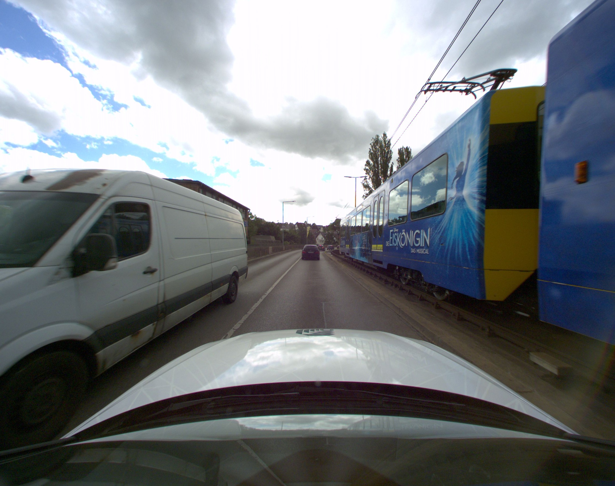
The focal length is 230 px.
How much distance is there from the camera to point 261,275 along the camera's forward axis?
11.0 metres

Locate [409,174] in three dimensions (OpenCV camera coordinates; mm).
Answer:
(2453, -1676, 5790)

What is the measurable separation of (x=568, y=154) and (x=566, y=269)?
1053 mm

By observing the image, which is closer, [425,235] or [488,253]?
[488,253]

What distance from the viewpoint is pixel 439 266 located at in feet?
14.1

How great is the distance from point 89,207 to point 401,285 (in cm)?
744

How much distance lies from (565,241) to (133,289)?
4.46m

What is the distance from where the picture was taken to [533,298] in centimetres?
245

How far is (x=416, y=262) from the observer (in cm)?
522

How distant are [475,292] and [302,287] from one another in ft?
17.8

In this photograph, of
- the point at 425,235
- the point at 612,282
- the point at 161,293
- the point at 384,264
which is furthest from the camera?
the point at 384,264

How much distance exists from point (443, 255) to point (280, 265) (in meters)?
12.8

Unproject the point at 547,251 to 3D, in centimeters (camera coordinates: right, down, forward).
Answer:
(236, 10, 230)

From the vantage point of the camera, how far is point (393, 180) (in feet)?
22.8

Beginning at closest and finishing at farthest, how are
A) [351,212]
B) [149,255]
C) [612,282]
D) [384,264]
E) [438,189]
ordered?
[612,282] → [149,255] → [438,189] → [384,264] → [351,212]

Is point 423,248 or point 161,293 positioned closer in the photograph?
point 161,293

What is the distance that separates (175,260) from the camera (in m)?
3.46

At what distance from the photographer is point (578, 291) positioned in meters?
2.04

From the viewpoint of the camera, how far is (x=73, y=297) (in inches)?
79.9

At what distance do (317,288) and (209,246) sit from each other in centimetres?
417

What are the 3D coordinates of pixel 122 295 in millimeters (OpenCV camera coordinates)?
(-2046, 572, 2492)

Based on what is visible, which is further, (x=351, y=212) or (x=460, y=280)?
(x=351, y=212)

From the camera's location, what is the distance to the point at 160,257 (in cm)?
281
